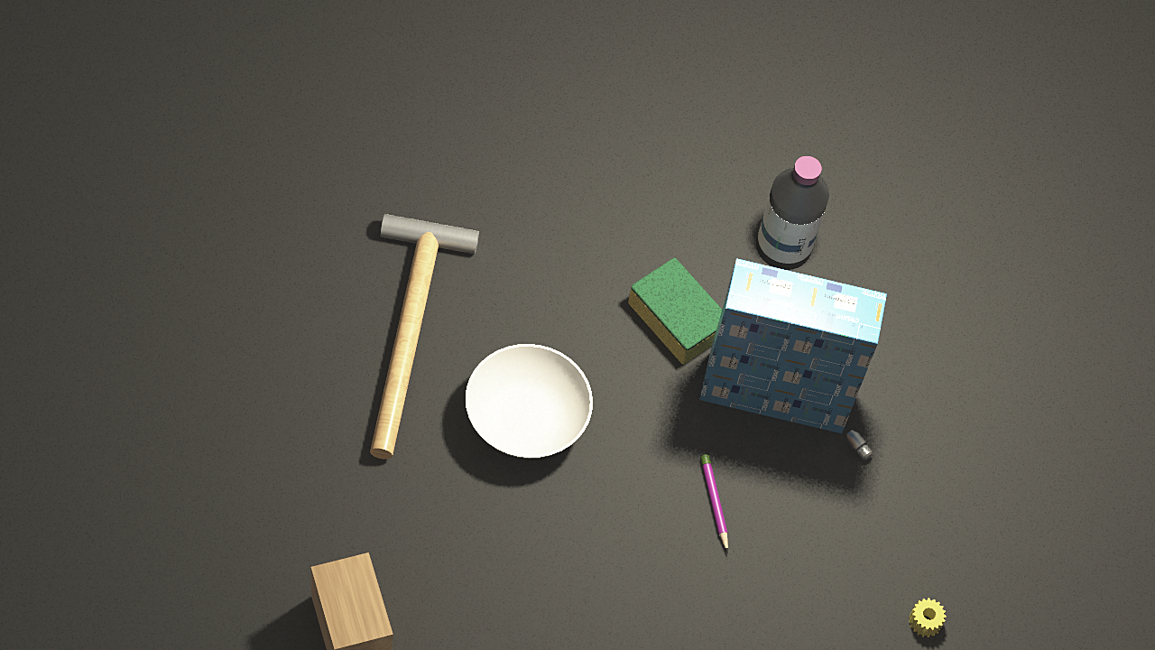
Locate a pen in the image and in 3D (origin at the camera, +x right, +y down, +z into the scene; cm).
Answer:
(715, 499), at (15.1, 19.1, 275.3)

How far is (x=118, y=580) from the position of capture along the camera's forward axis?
2.66m

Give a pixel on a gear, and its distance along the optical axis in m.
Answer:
[928,611], 2.708 m

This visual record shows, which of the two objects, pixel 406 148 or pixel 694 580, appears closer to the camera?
pixel 694 580

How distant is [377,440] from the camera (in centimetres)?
273.7

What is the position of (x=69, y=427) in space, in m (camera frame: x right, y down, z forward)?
(-0.553, 0.112, 2.738)

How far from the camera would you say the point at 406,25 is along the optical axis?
3.04m

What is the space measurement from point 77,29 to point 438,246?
522 millimetres

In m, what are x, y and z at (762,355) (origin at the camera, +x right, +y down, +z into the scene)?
(0.199, 0.033, 2.706)

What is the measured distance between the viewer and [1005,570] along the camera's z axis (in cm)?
275.3

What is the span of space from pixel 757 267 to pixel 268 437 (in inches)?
22.34

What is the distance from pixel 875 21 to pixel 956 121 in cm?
16.9

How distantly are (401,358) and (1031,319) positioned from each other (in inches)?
28.87

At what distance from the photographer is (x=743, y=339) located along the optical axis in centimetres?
268.6

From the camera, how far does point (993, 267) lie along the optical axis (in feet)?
9.65

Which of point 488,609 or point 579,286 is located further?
point 579,286

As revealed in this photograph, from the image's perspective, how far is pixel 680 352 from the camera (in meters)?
2.83

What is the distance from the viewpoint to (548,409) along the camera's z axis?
110.05 inches
